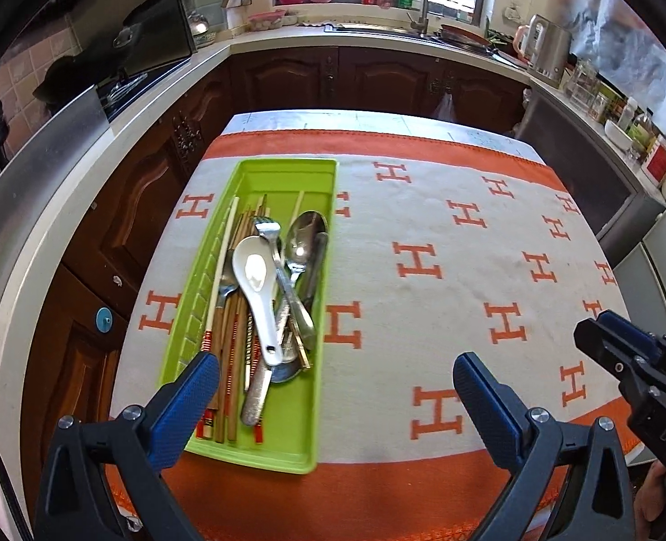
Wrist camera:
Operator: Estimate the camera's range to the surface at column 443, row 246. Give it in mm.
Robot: That's 292mm.
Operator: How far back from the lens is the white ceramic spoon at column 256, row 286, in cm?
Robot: Depth: 23.4cm.
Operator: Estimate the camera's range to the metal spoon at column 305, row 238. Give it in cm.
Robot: The depth is 25.7cm.
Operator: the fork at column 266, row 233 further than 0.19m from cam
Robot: Yes
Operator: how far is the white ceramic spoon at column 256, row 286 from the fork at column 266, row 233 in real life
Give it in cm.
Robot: Around 5.3cm, point to point.
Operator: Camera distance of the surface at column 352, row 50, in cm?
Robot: 67.9cm.
